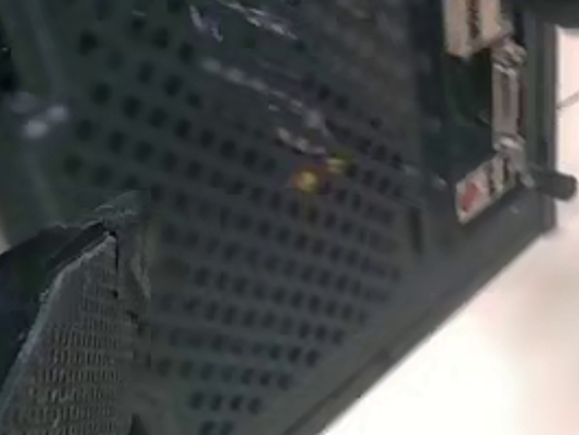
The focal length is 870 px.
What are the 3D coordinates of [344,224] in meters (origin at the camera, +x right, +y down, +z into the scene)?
(0.015, 0.001, 0.236)

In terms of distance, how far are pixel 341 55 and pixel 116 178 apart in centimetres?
6.7

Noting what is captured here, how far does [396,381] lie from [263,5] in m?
0.13

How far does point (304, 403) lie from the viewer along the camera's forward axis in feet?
0.82

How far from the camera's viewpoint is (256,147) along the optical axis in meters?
0.20

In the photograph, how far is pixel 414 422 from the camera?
260mm

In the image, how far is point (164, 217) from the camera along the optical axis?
19.4 centimetres

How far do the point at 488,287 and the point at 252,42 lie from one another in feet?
0.48

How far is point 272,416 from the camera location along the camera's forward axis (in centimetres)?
24.2

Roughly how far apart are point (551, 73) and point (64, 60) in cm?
17.8

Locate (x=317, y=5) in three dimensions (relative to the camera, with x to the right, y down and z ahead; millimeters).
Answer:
(7, -51, 203)

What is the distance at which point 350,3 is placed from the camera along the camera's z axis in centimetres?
20.9

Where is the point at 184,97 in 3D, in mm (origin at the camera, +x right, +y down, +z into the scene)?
(-22, -26, 186)

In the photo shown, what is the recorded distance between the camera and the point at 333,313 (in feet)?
0.81

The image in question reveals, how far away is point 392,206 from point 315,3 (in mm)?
71

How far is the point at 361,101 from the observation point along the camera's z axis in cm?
22.4

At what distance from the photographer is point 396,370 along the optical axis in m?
0.28

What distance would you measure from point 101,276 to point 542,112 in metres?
0.23
